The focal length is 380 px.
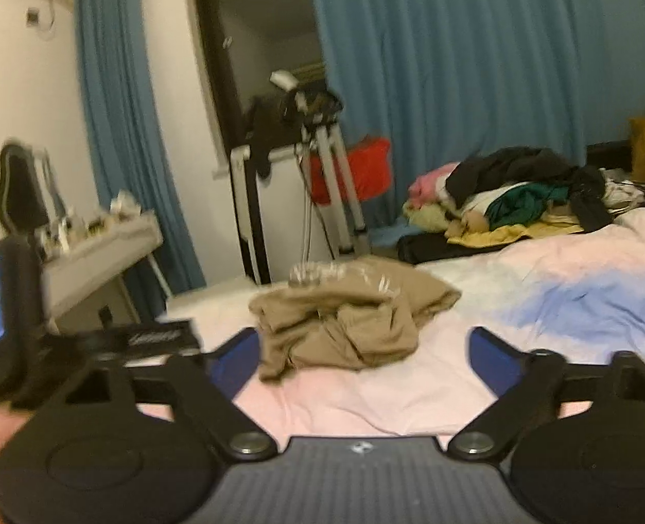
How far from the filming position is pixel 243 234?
5.063 ft

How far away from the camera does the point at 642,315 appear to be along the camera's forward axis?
38.1 centimetres

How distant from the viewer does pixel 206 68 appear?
1.75 metres

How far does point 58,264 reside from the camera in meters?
1.17

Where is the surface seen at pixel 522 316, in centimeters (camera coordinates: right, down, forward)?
(27.9, 8.1, 48.3)

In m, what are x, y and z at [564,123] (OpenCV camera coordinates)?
(1.101, -0.634, 1.419)

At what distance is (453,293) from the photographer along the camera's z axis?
0.57 m

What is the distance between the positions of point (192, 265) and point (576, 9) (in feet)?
7.78

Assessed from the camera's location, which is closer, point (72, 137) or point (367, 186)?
point (367, 186)

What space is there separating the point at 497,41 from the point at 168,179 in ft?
5.71

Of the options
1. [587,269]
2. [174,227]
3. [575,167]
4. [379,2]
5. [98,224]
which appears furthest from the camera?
[174,227]

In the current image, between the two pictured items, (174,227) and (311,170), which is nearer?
(311,170)

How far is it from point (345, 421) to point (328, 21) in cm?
154.7

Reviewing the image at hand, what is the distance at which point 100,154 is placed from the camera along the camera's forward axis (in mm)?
1805

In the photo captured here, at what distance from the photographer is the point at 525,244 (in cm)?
65.2

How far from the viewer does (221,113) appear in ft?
6.13

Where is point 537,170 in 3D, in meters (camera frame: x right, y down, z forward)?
(0.736, -0.313, 1.141)

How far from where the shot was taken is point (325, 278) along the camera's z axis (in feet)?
1.80

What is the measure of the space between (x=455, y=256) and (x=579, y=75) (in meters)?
1.14

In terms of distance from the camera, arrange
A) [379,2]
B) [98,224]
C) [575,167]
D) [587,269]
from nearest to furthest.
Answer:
[587,269]
[575,167]
[379,2]
[98,224]

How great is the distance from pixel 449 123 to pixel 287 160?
0.77m

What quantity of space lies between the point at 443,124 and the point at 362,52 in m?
0.48

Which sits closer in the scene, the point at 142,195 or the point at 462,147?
the point at 462,147
